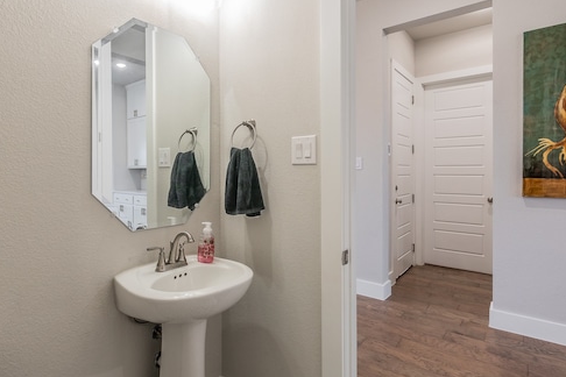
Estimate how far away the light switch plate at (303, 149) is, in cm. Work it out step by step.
Edges: (303, 135), (303, 165)
Actual size ≈ 11.8 cm
Size in the image = 165 - 135 = 30 px
Focal length ≈ 310 px
Depth = focal length * actual size / size in the image = 310 * 11.8 / 30 = 121.9 cm
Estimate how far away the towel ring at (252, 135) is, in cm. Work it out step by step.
Edges: (248, 119), (248, 149)
Actual size ≈ 13.4 cm
Size in the image = 149 - 119 = 30 px
Depth = focal length * actual size / size in the image = 310 * 13.4 / 30 = 138.5 cm
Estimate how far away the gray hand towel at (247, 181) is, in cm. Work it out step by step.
Edges: (245, 147), (245, 215)
Actual size ≈ 29.8 cm
Size in the image = 215 - 147 = 68 px
Depth = focal length * actual size / size in the image = 310 * 29.8 / 68 = 135.9 cm
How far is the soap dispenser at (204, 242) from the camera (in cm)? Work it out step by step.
Edges: (207, 221), (205, 263)
Actual size ≈ 18.1 cm
Size in the image = sqrt((207 - 205)^2 + (263 - 221)^2) = 42 px
Depth = focal length * actual size / size in the image = 310 * 18.1 / 42 = 133.6 cm
